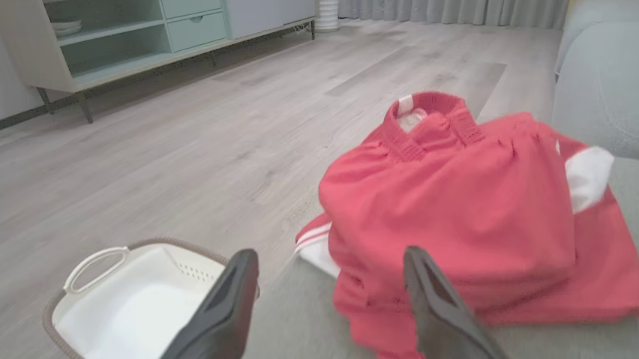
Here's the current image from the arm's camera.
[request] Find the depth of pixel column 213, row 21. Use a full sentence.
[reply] Judging by eye, pixel column 213, row 21 is 2.17 metres from the camera.
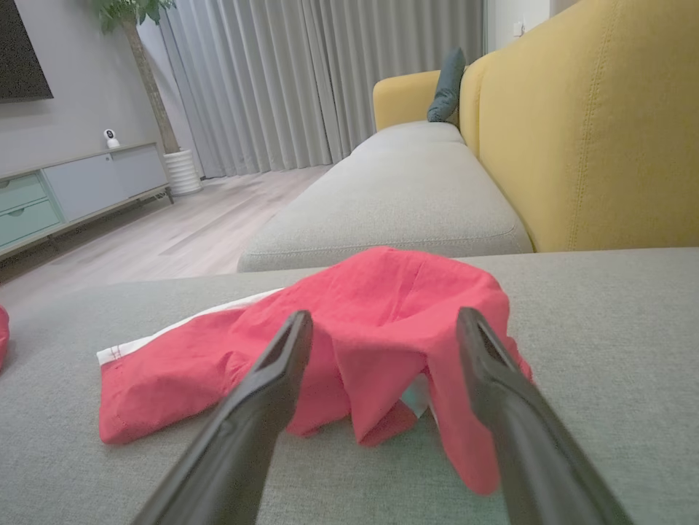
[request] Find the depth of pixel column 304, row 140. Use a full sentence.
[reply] Judging by eye, pixel column 304, row 140 is 3.85 metres from the camera.
